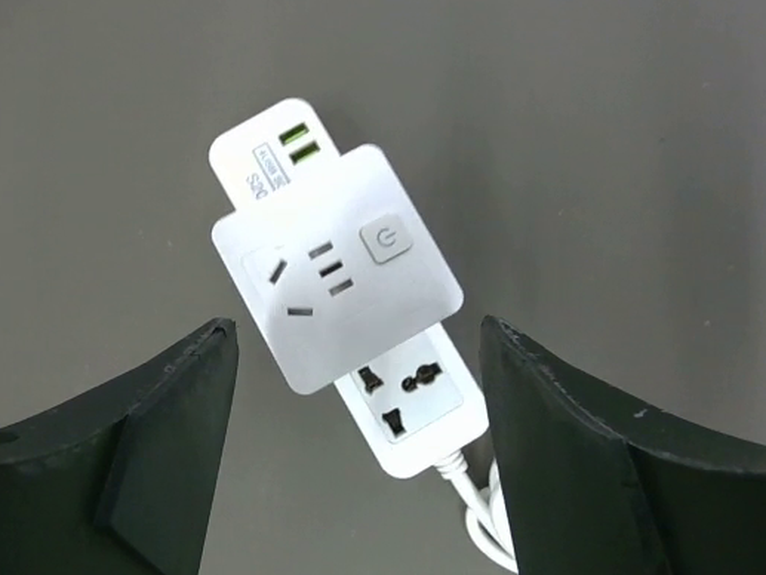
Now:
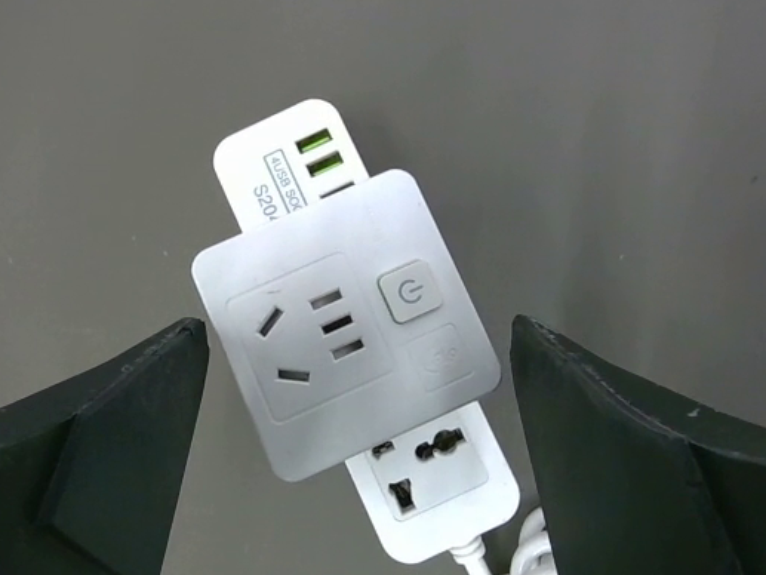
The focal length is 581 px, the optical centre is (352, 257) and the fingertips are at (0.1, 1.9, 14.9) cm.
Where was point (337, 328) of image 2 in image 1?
[331, 271]
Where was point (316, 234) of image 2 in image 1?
[307, 200]
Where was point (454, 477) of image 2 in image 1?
[434, 403]
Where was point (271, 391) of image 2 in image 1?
[283, 326]
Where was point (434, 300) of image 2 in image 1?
[405, 242]
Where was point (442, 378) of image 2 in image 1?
[416, 303]
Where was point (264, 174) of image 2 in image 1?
[254, 164]
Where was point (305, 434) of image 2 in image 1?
[312, 356]
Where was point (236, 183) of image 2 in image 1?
[231, 174]
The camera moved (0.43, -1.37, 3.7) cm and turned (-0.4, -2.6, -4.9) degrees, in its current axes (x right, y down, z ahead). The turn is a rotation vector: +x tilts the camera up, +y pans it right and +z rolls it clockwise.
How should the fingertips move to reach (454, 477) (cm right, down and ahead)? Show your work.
Same point in image 1: (434, 403)
Lens distortion: small
Without the rotation = (434, 403) rotated by (0.4, 2.6, 4.9) degrees = (448, 407)
Parallax in y = 407 - 477 = -70 px
Pixels from centre = 407 - 257 = 150 px
Depth = (focal length * move down - pixels from centre * move ahead) / parallax = (581 * (-1.37) - 150 * 3.7) / (-70) = (-795.97 - 555) / (-70) = -1350.97 / (-70) = 19.3 cm
Right of the camera = (x - centre x) * depth / focal length = (454 - 352) * 19.3 / 581 = 3.4 cm
Down from the camera = (y - centre y) * depth / focal length = (477 - 257) * 19.3 / 581 = 7.3 cm
Offset = (right, down, depth) - fingertips = (3.4, 7.3, 19.3) - (0.1, 1.9, 14.9) = (3.3, 5.4, 4.4) cm
Would the fingertips close on that exact spot? no
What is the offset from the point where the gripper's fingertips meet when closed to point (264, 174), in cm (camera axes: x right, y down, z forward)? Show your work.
Same point in image 1: (254, 164)
Lens distortion: small
Without the rotation = (254, 164) rotated by (0.4, 2.6, 4.9) degrees = (289, 154)
Parallax in x = 289 - 264 = 25 px
Pixels from centre = 289 - 352 = -63 px
Depth = (focal length * move right - pixels from centre * move ahead) / parallax = (581 * 0.43 - (-63) * 3.7) / 25 = (249.83 - (-233.1)) / 25 = 482.93 / 25 = 19.3 cm
Right of the camera = (x - centre x) * depth / focal length = (264 - 352) * 19.3 / 581 = -2.9 cm
Down from the camera = (y - centre y) * depth / focal length = (174 - 257) * 19.3 / 581 = -2.8 cm
Offset = (right, down, depth) - fingertips = (-2.9, -2.8, 19.3) - (0.1, 1.9, 14.9) = (-3.0, -4.7, 4.4) cm
Would the fingertips close on that exact spot? no
